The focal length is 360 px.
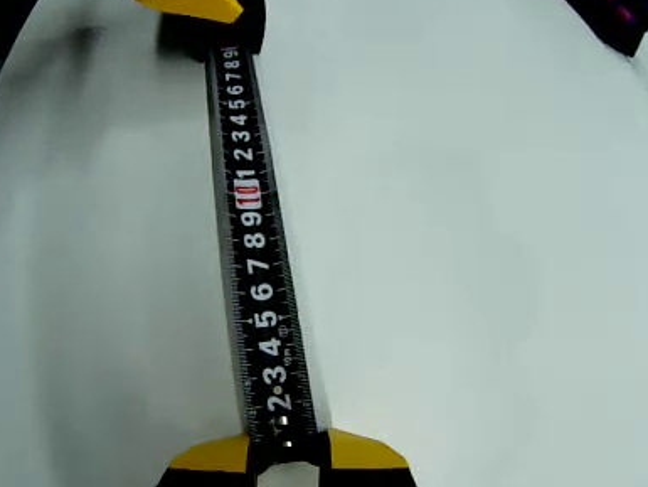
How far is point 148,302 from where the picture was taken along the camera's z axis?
13.2cm

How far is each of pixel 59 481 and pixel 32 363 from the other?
0.058 metres

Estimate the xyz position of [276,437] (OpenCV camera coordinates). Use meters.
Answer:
(-0.014, 0.062, 0.102)

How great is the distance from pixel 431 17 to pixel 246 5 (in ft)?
0.423

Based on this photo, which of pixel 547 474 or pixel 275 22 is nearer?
pixel 547 474

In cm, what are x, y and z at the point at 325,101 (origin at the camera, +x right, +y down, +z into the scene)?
(0.2, -7.0, 16.8)

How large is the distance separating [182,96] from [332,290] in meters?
0.127

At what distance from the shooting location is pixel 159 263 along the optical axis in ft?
0.451

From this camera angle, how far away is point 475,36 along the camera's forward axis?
0.202 m

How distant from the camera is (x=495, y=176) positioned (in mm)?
165

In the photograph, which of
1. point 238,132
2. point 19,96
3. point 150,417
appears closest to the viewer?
point 150,417

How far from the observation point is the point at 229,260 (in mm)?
123

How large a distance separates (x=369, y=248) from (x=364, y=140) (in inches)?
2.08

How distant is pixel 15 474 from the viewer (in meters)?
0.095

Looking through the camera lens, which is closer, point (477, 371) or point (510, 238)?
point (477, 371)

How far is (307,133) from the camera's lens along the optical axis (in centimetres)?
16.1

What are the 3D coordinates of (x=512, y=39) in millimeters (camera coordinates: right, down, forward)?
(145, -151, 208)

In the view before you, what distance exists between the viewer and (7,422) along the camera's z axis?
104 mm

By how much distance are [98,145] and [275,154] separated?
0.312 feet

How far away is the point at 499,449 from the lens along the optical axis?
12.5cm

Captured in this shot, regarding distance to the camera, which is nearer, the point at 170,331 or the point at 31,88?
the point at 170,331

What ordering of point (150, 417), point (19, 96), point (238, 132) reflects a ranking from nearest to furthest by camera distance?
point (150, 417)
point (238, 132)
point (19, 96)

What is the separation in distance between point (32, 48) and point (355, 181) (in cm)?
27.9
